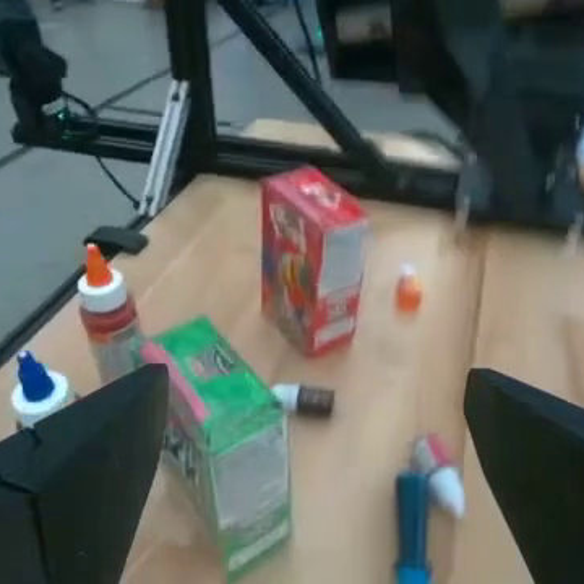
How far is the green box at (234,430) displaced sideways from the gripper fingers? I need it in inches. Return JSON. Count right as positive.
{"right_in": -1.1}
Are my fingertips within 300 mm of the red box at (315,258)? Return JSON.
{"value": true}
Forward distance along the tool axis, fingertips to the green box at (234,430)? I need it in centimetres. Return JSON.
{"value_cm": 7.8}
